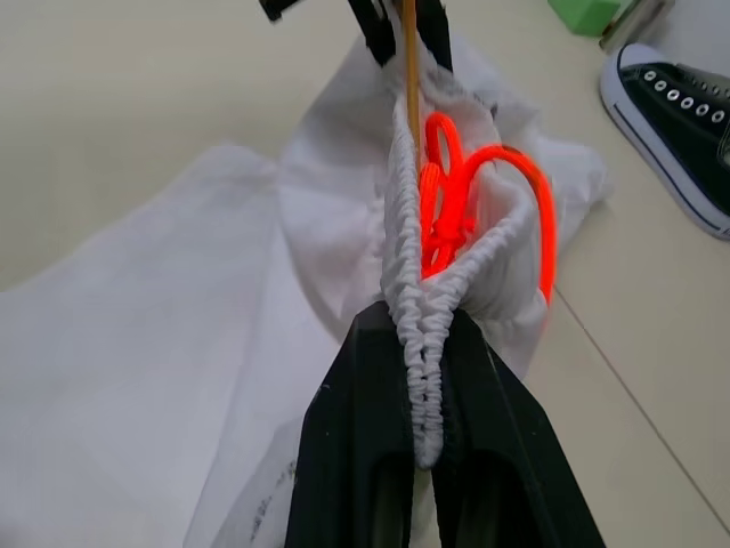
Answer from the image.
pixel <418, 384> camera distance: 6.4 centimeters.
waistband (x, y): <415, 330>
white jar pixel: Not in the image.
